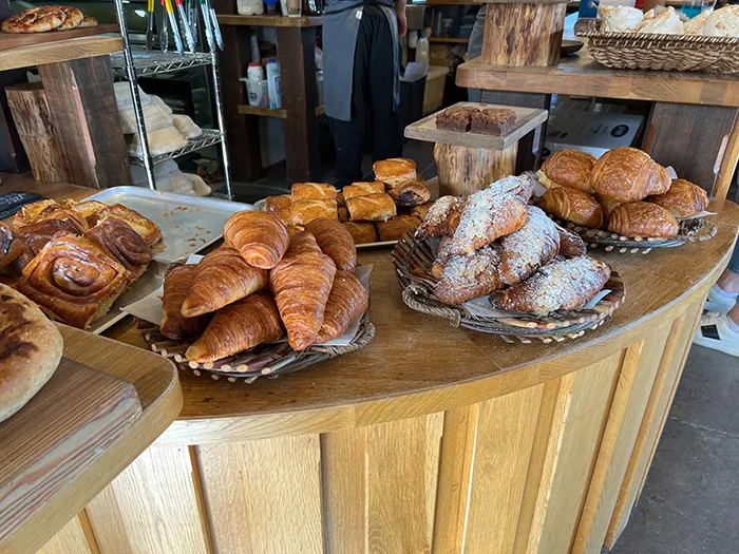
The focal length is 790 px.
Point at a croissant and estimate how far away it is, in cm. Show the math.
Pixel: (555, 287)
Edge pixels: (493, 305), (609, 271)
Size in the image = sqrt((609 - 493)^2 + (305 - 271)^2) = 121 px
Physical size ≈ 16.8 cm
Depth = focal length * physical size / size in the image = 790 * 16.8 / 121 = 109.7 cm
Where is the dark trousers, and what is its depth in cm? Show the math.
Pixel: (370, 101)
Edge pixels: (359, 179), (380, 11)
Size in the image = sqrt((380 - 359)^2 + (179 - 11)^2) = 169 px
Physical size ≈ 66.3 cm
Depth = focal length * physical size / size in the image = 790 * 66.3 / 169 = 309.9 cm
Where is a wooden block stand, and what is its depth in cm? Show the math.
Pixel: (474, 151)
Edge pixels: (436, 160), (546, 119)
Size in the image = sqrt((546 - 436)^2 + (160 - 119)^2) = 117 px
Physical size ≈ 21.8 cm
Depth = focal length * physical size / size in the image = 790 * 21.8 / 117 = 147.2 cm
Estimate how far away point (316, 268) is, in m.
1.051
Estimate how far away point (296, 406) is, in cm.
100.2
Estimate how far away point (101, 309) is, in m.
1.150
